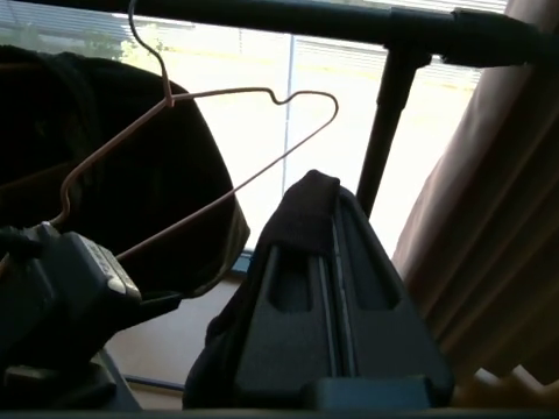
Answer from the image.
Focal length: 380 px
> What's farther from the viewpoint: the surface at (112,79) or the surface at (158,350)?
the surface at (158,350)
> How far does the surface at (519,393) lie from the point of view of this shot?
124.5 centimeters
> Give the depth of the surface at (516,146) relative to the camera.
61.6 centimeters
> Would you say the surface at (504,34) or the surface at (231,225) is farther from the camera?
the surface at (231,225)
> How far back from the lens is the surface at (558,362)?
114.8 centimeters
